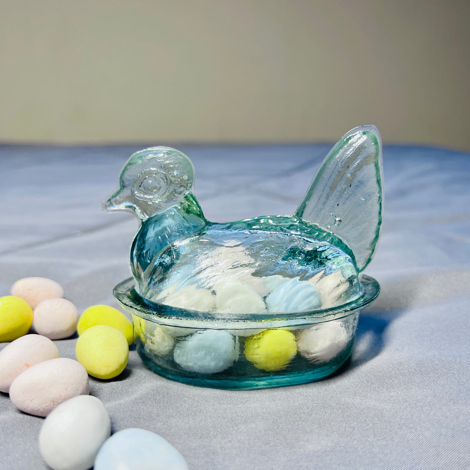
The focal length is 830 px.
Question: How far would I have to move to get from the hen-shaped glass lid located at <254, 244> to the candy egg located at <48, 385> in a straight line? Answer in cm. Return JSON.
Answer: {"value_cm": 9.3}

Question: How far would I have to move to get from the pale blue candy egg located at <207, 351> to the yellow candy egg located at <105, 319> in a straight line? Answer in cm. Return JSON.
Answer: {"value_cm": 6.5}

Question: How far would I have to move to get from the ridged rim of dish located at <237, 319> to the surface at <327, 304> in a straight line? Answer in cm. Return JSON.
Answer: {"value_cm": 3.9}

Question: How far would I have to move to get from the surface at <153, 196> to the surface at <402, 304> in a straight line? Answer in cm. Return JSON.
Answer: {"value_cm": 14.4}

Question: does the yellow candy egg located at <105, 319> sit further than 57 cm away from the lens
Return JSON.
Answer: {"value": false}

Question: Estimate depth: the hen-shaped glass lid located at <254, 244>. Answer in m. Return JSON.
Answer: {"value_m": 0.318}

